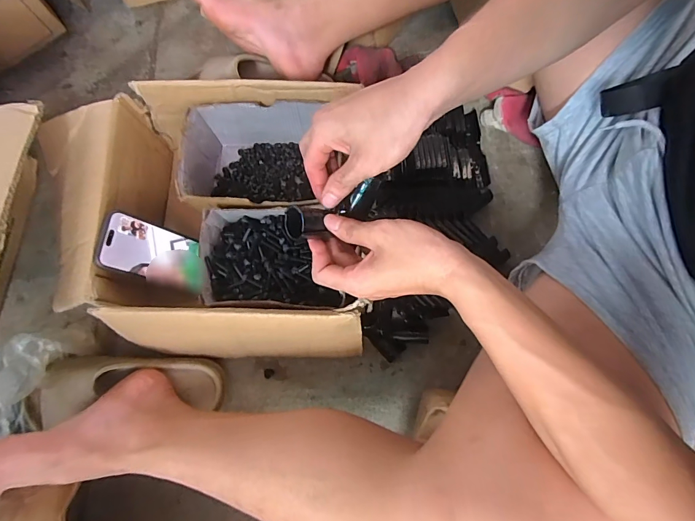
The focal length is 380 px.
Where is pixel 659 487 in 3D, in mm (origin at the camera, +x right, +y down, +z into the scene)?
(195, 142, 238)

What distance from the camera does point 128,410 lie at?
0.429 m

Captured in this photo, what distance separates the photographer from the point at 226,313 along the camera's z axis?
0.416 meters

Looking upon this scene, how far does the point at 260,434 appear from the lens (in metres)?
0.387

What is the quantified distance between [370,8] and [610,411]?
52.9cm

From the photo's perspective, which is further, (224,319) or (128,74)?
(128,74)

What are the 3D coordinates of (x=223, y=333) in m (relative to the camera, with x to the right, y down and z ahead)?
(-0.146, 0.086, 0.450)

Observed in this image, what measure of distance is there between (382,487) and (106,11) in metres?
0.903

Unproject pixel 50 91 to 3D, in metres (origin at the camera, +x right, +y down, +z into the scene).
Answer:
(-0.519, -0.294, 0.663)

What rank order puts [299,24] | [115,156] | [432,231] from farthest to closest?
[299,24]
[115,156]
[432,231]

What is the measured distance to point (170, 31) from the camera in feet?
2.266

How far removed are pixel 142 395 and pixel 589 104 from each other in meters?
0.622

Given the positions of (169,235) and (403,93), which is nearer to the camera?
(403,93)

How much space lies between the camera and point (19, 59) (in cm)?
66.8

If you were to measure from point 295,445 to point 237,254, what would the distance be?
9.26 inches

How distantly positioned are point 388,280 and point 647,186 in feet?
0.867

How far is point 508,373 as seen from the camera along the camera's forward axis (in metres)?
0.292

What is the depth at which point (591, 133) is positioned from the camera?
44.7 centimetres

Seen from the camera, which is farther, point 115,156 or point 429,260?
point 115,156

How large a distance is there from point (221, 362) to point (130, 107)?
1.189 ft

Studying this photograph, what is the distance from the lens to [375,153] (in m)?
0.306

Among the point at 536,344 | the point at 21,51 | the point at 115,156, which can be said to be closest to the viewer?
the point at 536,344

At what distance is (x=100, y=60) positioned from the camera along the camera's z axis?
686mm
